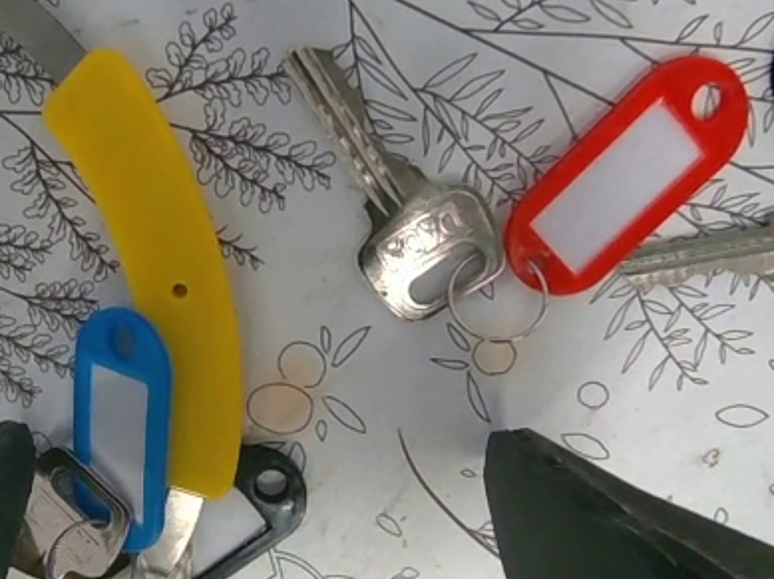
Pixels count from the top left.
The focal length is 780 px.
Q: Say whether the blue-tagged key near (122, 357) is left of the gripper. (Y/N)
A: Y.
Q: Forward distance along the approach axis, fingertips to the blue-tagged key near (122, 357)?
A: About 8 millimetres.
